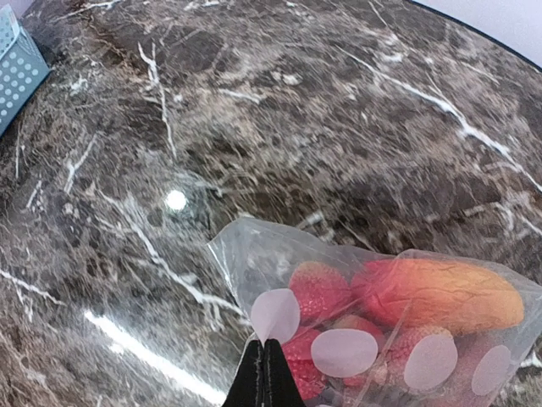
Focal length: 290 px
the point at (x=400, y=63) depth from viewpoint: 23.7 cm
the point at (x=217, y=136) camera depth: 24.5 cm
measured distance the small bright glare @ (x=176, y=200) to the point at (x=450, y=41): 32.7 cm
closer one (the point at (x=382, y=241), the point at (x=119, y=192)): the point at (x=382, y=241)
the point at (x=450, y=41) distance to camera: 23.6 cm
